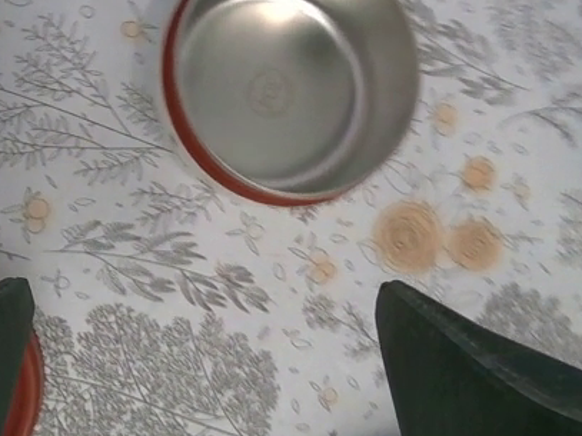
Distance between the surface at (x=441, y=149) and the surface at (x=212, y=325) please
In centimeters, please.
approx 15.6 cm
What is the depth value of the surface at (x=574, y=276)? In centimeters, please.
37.6 cm, roughly.
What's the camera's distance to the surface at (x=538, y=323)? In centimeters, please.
It's 36.7 cm away.
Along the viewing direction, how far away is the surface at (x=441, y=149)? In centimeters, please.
The depth is 34.6 cm.
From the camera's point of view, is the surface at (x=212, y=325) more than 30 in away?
no
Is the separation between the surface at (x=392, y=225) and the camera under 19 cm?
no
